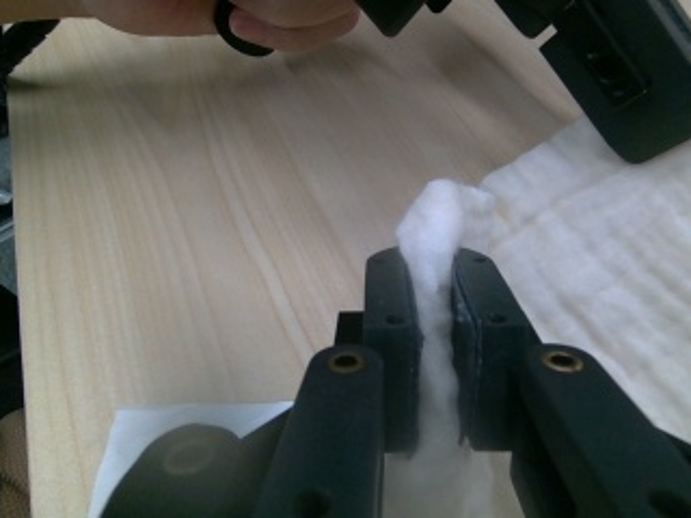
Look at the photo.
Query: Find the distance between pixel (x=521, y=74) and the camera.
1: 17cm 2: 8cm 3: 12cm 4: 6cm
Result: 1
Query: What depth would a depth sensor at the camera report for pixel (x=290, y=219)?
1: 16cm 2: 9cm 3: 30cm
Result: 1
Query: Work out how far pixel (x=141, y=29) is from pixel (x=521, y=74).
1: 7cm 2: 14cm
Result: 2
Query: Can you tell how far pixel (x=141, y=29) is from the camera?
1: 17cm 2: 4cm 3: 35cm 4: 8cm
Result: 1
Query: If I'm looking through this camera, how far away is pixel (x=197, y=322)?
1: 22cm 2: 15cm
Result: 2
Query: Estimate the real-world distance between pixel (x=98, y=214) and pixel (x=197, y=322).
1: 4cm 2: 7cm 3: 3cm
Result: 2
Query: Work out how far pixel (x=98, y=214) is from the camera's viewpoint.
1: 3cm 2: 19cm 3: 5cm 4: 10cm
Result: 2
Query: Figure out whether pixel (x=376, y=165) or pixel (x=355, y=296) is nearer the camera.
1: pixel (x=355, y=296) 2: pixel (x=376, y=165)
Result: 1
